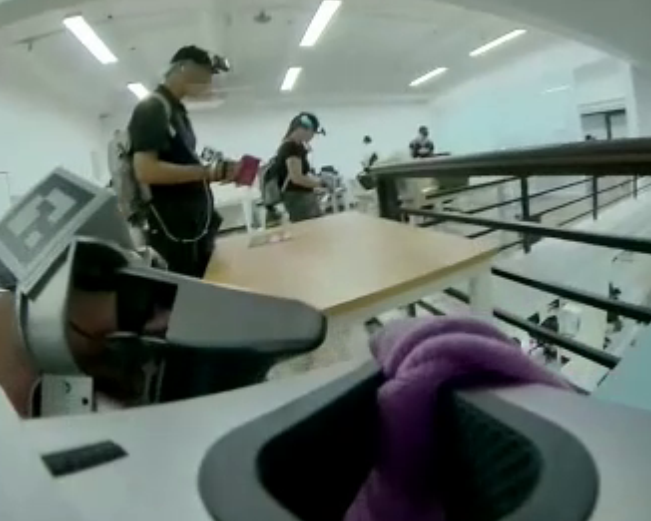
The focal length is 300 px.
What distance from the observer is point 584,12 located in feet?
5.222

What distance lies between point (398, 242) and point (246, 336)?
911mm

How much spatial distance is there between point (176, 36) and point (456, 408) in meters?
5.542

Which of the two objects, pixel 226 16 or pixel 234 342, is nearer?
pixel 234 342

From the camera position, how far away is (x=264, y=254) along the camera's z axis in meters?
1.209

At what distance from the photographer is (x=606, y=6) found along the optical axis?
5.089 ft

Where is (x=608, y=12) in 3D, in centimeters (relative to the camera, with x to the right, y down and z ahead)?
(281.9, -257.2, 159.3)

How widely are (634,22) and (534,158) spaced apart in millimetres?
3955

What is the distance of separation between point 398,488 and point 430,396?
1.55 inches

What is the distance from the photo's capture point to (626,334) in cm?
284.1

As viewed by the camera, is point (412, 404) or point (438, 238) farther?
point (438, 238)

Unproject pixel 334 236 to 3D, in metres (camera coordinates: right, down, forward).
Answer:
(0.035, -0.099, 1.266)

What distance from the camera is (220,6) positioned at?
3276 millimetres

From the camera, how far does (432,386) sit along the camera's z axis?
9.0 cm

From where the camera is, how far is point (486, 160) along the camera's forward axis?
84.7 centimetres

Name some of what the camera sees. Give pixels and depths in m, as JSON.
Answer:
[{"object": "cloth", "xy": [424, 450], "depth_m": 0.093}]

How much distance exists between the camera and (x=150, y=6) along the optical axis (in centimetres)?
299.0

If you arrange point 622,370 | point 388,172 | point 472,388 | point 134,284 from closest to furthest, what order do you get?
1. point 472,388
2. point 134,284
3. point 622,370
4. point 388,172
